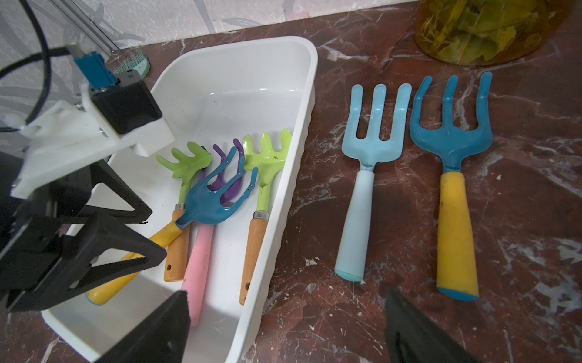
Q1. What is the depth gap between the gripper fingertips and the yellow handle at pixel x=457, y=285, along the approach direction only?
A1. ~1.8 inches

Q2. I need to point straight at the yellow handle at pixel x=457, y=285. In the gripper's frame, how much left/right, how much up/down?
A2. right 5.2 inches and down 1.9 inches

